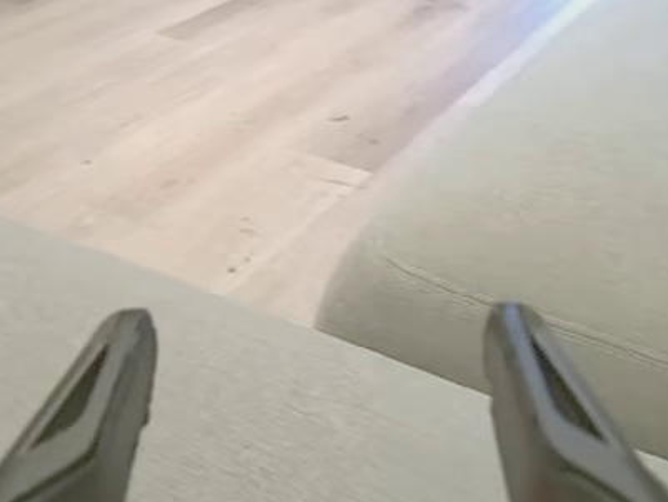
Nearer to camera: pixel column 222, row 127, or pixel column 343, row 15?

pixel column 222, row 127

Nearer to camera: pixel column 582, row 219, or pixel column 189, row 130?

pixel column 582, row 219

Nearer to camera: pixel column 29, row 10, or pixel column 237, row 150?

pixel column 237, row 150

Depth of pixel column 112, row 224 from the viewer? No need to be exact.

approximately 1.2 m

